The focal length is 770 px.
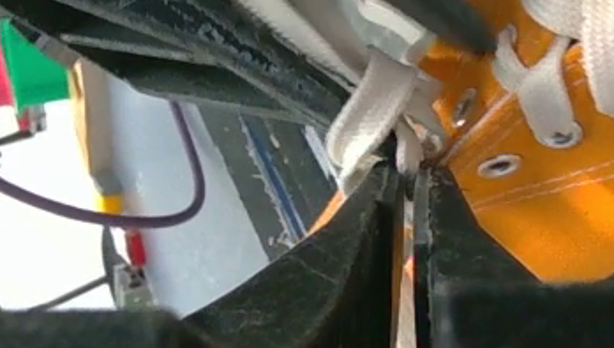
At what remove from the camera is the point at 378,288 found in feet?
0.29

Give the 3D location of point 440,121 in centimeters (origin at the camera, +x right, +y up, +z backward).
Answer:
(2.8, 1.1, -15.9)

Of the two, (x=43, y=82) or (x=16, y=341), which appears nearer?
(x=16, y=341)

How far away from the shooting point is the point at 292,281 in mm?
93

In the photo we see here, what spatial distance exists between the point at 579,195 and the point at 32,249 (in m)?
3.04

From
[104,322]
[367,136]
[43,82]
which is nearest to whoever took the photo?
[104,322]

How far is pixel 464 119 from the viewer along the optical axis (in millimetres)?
155

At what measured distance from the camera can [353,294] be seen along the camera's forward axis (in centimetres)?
9.0

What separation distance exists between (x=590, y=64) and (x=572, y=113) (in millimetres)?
15

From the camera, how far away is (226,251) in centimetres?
54.5

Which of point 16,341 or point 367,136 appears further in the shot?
point 367,136

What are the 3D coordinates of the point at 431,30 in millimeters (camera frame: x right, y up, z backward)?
(25, 29, -152)

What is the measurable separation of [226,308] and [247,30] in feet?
0.21

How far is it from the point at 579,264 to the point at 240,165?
1.067 ft

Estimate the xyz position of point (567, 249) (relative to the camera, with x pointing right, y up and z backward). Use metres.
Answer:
(0.056, -0.017, -0.161)

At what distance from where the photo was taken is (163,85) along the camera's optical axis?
0.18 meters

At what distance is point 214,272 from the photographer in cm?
59.4

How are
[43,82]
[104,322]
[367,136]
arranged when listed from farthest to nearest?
1. [43,82]
2. [367,136]
3. [104,322]

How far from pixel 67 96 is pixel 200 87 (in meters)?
0.87

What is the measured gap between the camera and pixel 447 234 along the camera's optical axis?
0.347 ft

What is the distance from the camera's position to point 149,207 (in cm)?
78.2

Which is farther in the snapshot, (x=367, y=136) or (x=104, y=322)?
(x=367, y=136)

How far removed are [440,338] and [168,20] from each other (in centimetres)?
11.1
